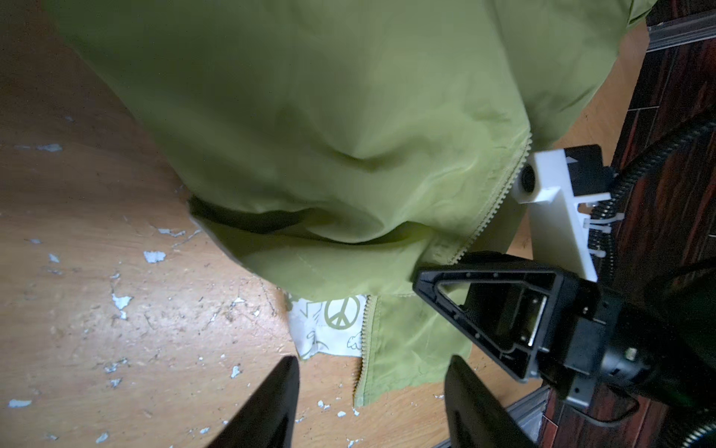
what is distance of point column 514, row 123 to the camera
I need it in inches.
Close to 5.2 inches.
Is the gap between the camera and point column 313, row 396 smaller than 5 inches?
No
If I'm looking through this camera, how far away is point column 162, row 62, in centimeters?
10.1 centimeters.
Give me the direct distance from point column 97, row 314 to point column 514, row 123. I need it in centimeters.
22.9 centimeters or so.
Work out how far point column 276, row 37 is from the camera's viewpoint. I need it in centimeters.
It's about 10.1 centimeters away.
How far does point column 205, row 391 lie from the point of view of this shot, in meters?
It's 0.159 meters away.
